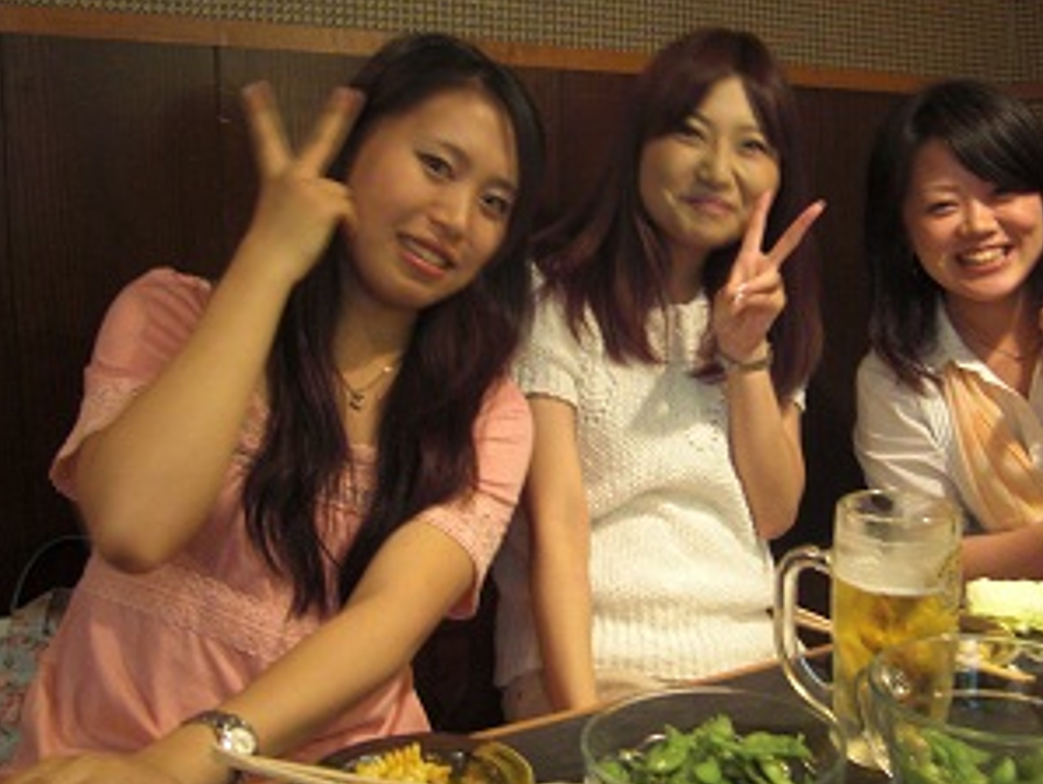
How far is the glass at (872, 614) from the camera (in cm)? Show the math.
Opposite edges: (867, 489), (867, 766)
Actual size ≈ 18.5 cm
Size in pixels = 766 − 489 = 277 px
Focal length ≈ 1240 px
Depth = focal length × actual size ÷ size in pixels = 1240 × 18.5 ÷ 277 = 82.8 cm
